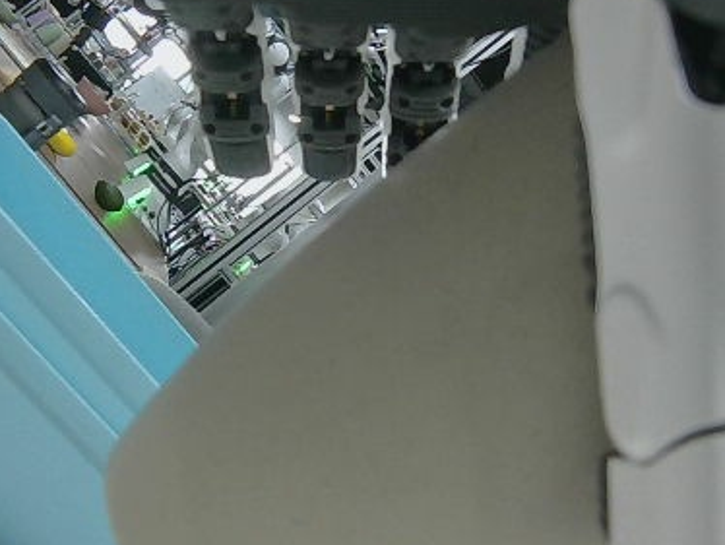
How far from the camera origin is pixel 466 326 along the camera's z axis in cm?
10.1

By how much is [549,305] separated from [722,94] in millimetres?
33

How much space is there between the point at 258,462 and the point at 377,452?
0.57 inches

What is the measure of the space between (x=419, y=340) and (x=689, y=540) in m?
0.034

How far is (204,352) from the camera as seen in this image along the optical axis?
0.363ft

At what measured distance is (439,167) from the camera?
10.1 cm

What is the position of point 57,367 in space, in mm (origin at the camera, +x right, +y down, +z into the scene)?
(-155, 48, 452)

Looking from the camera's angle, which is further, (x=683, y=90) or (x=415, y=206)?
(x=415, y=206)

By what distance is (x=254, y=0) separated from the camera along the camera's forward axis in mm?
91

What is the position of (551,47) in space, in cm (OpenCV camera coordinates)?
(2.1, -2.5, 9.8)

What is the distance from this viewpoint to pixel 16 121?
926mm

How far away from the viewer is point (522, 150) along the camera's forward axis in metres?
0.098

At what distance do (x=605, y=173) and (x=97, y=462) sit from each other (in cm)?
42.8

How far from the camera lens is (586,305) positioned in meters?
0.098

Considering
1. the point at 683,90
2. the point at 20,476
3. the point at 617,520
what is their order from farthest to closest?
the point at 20,476 → the point at 617,520 → the point at 683,90

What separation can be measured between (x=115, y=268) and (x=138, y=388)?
0.716ft

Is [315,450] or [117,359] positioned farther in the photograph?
[117,359]

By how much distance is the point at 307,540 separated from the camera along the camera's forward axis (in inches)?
4.29

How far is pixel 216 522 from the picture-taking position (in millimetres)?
111

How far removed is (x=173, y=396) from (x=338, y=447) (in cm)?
2.2

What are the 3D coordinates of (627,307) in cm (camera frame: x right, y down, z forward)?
(2.4, 0.3, 8.3)

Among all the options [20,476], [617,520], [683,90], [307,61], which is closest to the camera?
[683,90]

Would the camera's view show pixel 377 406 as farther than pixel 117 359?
No
